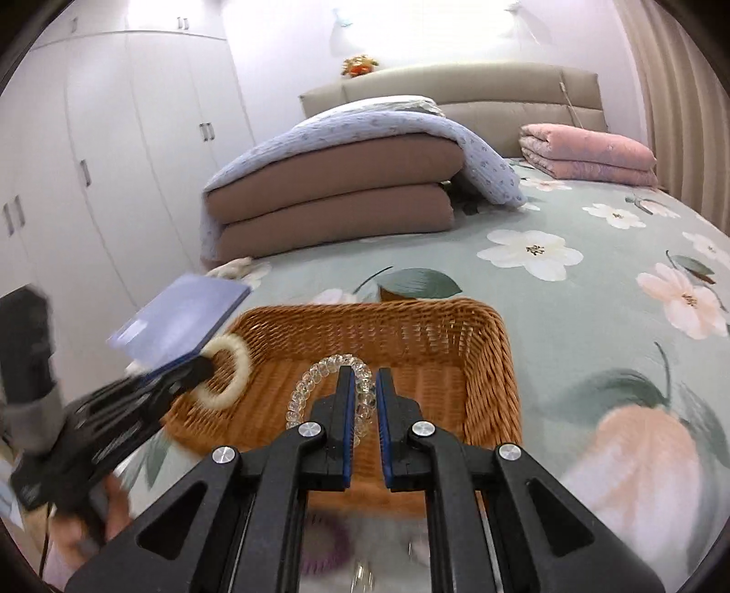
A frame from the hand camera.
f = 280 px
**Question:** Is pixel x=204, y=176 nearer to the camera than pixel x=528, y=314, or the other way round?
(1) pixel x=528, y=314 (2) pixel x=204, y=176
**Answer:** (1) pixel x=528, y=314

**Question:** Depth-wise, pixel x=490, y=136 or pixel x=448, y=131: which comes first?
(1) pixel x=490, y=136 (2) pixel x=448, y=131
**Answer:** (2) pixel x=448, y=131

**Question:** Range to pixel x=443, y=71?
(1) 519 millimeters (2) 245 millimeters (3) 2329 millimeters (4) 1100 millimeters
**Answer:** (4) 1100 millimeters

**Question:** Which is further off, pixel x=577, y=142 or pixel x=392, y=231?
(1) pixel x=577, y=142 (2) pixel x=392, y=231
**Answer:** (1) pixel x=577, y=142

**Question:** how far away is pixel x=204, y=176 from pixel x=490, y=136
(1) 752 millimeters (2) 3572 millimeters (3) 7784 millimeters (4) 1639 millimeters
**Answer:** (4) 1639 millimeters

